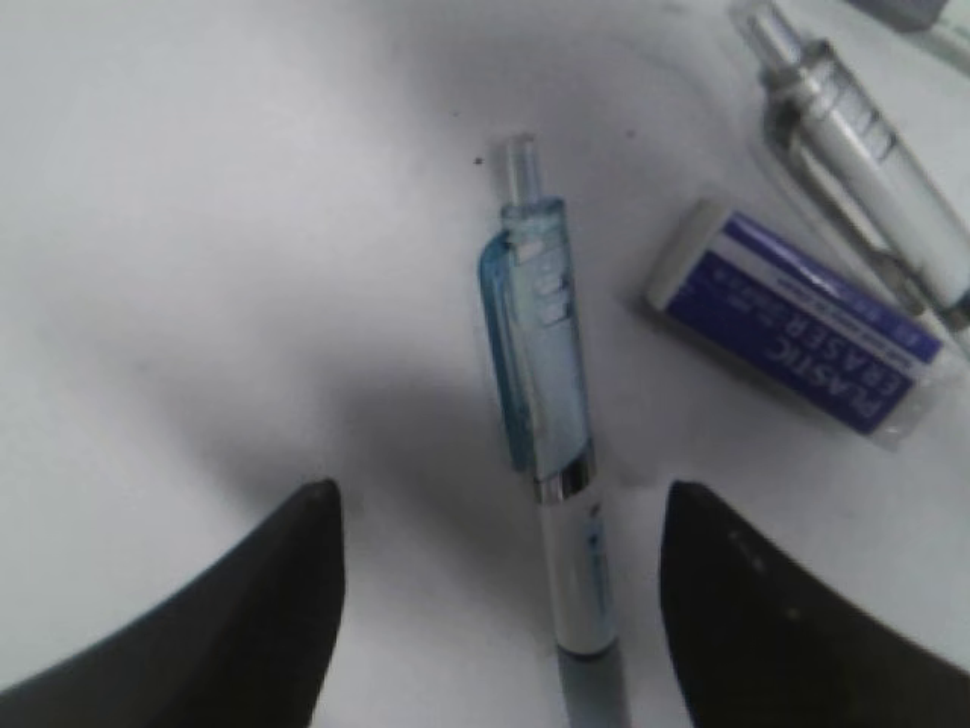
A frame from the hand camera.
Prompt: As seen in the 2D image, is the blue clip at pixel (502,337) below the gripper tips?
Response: No.

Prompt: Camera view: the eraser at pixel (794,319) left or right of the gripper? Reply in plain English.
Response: Relative to the gripper, the eraser at pixel (794,319) is on the right.

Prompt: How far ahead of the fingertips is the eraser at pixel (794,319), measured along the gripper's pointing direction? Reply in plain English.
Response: Along where the gripper points, the separation between its tips and the eraser at pixel (794,319) is 1.6 centimetres.

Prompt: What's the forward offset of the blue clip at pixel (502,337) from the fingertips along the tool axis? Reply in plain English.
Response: Along where the gripper points, the separation between its tips and the blue clip at pixel (502,337) is 1.8 centimetres.

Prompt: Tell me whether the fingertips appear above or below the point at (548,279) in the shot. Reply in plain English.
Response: The fingertips appear below the point at (548,279) in the shot.

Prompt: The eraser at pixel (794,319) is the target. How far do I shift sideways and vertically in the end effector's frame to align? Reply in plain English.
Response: To line the gripper up with the eraser at pixel (794,319) in its own frame, it should move 4.9 centimetres to the right and 3.1 centimetres up.

